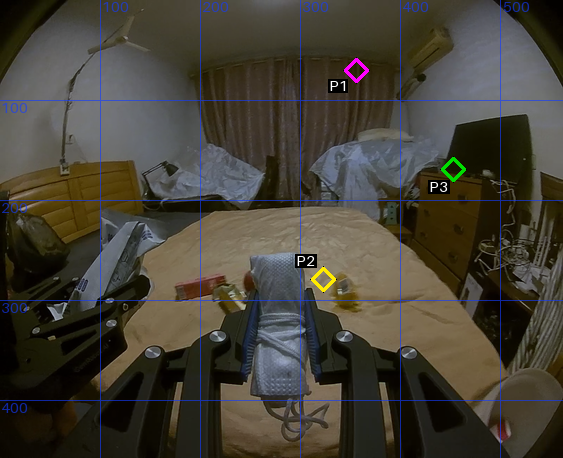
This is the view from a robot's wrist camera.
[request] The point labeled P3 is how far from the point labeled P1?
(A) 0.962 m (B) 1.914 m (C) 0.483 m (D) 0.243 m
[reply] B
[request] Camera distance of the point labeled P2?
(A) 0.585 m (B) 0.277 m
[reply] A
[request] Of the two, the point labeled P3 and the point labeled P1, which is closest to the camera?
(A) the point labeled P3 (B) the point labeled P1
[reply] A
